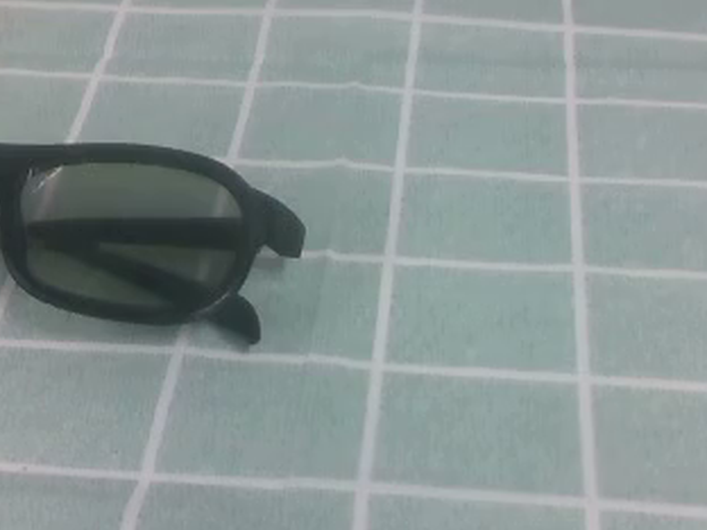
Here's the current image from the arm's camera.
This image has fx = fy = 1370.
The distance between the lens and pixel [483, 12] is 51.3 centimetres.
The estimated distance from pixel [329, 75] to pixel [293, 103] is 2.1 centimetres.
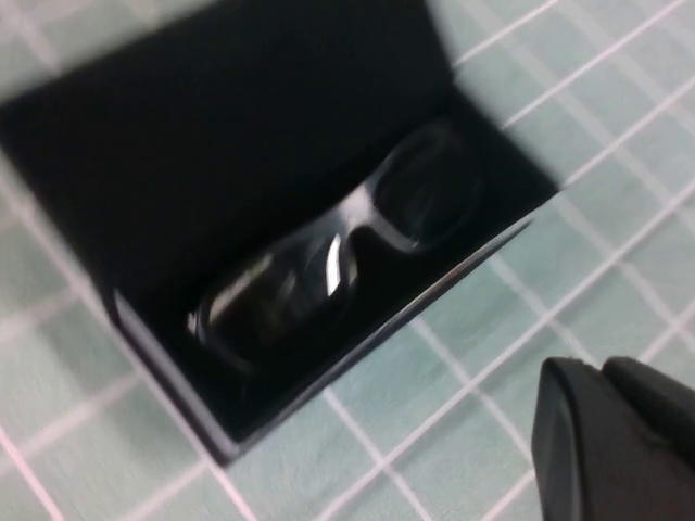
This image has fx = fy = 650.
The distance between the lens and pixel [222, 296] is 21.1 centimetres.
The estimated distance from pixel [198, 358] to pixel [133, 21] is 17.6 centimetres.
